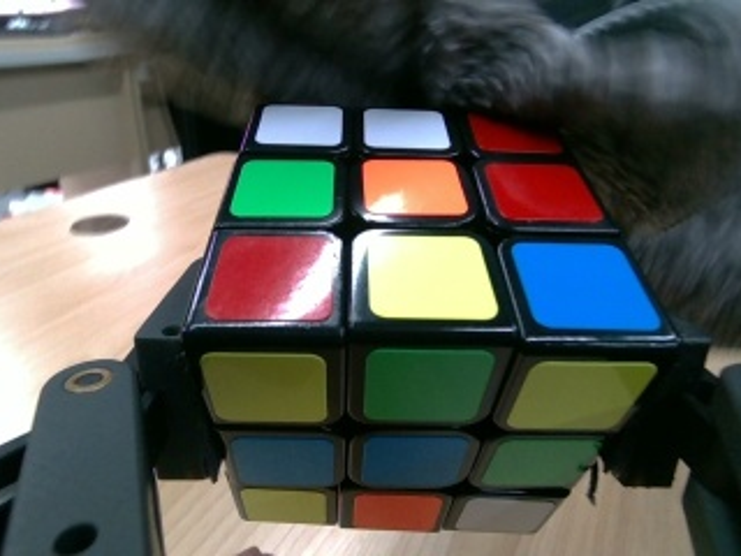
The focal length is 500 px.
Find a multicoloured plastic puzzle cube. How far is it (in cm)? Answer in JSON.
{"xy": [429, 339], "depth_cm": 6.4}
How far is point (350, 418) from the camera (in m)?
0.075
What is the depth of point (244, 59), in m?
0.114
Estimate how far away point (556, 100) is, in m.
0.091
